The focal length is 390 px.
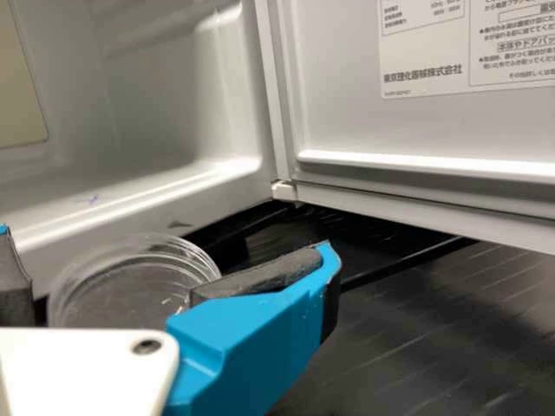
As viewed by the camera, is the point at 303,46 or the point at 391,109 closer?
the point at 391,109

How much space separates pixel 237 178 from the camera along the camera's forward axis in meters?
0.340

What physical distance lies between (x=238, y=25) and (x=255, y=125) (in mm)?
83

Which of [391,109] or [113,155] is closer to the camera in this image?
[391,109]

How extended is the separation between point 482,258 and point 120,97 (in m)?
0.434

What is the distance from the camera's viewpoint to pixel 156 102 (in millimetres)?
446

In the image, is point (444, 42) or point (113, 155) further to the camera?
point (113, 155)

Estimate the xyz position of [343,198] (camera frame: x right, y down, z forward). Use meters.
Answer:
(0.053, -0.005, 0.303)

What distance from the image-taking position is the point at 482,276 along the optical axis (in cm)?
25.4

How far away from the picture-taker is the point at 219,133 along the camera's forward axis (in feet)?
1.259

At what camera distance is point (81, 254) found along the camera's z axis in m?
0.246

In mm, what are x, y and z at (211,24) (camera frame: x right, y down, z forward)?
(-57, -161, 350)

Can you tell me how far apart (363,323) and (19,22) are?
476 mm

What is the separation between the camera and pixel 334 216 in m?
0.405

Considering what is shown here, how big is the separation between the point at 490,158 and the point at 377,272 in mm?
114

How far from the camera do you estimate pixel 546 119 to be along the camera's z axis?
17.7cm

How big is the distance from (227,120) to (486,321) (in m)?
0.266

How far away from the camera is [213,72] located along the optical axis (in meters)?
0.365

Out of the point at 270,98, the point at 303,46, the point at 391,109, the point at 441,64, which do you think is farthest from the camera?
the point at 270,98

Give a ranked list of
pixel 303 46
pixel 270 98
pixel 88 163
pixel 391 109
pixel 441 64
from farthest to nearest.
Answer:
pixel 88 163
pixel 270 98
pixel 303 46
pixel 391 109
pixel 441 64

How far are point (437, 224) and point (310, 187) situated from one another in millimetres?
117

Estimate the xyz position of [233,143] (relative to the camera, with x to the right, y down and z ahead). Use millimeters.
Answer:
(-40, -59, 373)

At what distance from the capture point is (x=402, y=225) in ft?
1.163
